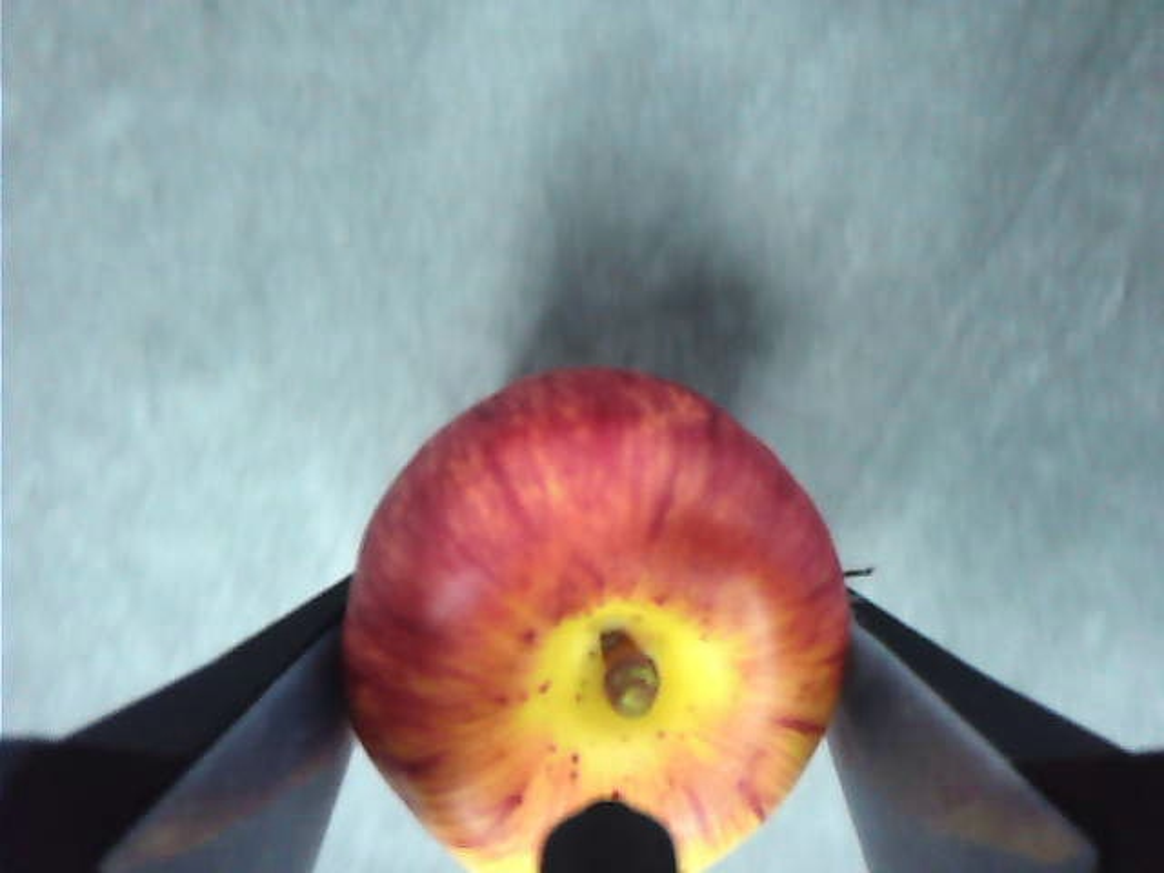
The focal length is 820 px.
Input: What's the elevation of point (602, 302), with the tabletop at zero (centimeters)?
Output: 0.0 cm
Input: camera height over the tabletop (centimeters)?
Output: 15.8 cm
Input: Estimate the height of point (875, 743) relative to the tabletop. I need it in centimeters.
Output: 5.5 cm
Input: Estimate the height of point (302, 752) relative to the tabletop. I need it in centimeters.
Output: 6.6 cm
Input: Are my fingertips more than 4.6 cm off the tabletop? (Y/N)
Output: N
